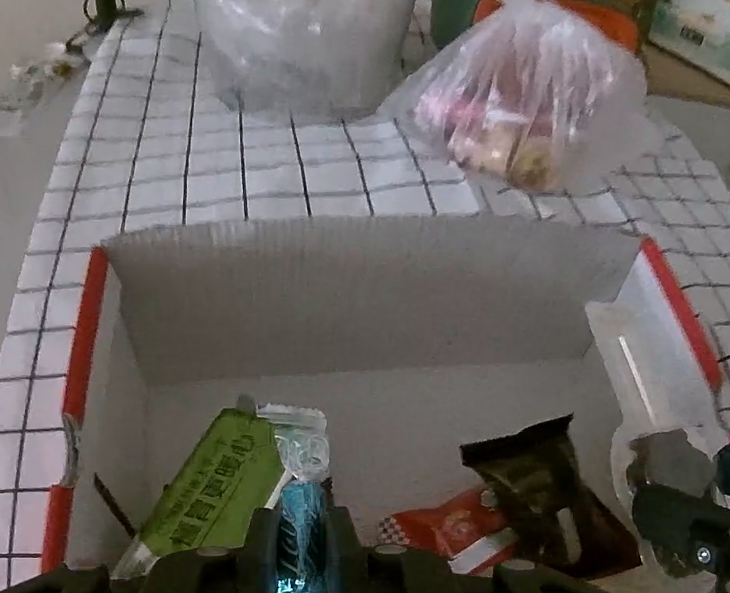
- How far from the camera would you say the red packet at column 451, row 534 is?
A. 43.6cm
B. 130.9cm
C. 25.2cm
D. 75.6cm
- C.
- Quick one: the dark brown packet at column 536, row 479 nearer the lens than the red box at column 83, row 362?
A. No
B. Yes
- A.
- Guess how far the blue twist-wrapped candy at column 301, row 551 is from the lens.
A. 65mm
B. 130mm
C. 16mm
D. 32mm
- B.
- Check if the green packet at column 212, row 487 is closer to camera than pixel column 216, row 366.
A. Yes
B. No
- A.
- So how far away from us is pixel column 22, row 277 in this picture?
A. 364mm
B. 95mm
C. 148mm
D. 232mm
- A.
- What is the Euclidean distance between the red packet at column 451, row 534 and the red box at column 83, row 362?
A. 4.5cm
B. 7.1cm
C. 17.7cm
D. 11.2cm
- C.
